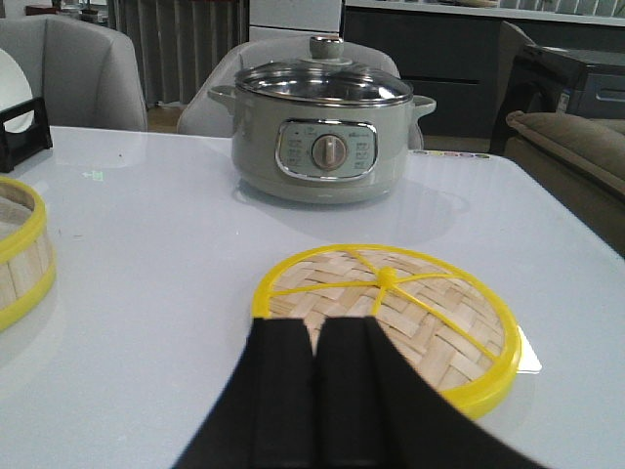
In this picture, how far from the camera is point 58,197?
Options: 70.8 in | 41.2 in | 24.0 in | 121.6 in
24.0 in
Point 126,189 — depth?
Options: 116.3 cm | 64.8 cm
64.8 cm
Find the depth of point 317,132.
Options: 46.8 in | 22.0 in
22.0 in
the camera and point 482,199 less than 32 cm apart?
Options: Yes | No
No
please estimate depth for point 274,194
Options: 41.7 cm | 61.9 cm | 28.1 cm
61.9 cm
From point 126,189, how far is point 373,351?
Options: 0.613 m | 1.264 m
0.613 m
